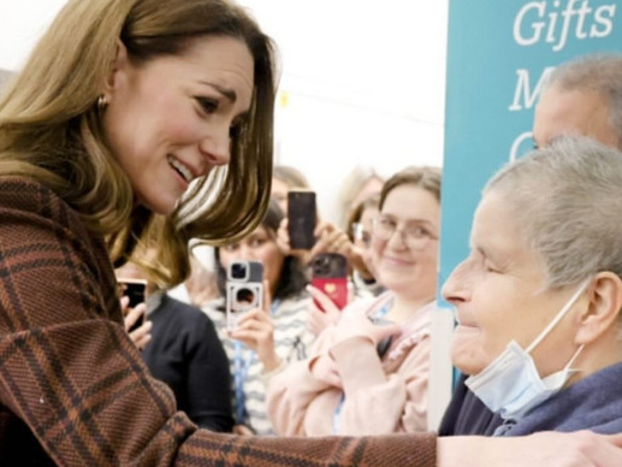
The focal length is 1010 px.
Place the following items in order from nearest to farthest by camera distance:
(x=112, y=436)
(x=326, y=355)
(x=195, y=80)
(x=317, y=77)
(x=112, y=436) → (x=195, y=80) → (x=326, y=355) → (x=317, y=77)

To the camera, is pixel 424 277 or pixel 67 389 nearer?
pixel 67 389

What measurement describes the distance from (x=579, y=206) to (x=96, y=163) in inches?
25.3

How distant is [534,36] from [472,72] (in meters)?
0.15

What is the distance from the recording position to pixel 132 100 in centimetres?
138

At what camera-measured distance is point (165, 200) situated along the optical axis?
4.72ft

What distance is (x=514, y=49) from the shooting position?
215 centimetres

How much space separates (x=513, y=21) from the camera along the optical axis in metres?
2.15

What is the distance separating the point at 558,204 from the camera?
54.0 inches

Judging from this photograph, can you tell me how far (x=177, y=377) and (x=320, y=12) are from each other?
2187mm

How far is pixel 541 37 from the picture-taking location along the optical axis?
6.94 feet

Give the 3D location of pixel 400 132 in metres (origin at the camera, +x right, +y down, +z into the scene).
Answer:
(0.45, -0.51, 5.08)

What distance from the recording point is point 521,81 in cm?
214

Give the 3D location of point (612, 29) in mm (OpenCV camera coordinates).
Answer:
(611, -413, 2045)

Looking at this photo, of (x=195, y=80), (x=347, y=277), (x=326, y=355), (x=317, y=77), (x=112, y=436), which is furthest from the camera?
(x=317, y=77)

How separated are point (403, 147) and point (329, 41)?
0.74m

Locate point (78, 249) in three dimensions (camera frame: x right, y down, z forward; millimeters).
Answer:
(-278, 19, 1205)

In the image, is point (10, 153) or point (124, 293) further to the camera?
point (124, 293)

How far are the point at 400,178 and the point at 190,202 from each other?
1.13m

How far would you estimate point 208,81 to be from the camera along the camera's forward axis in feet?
4.55

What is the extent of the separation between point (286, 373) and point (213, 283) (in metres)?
0.95

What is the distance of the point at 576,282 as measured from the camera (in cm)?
136
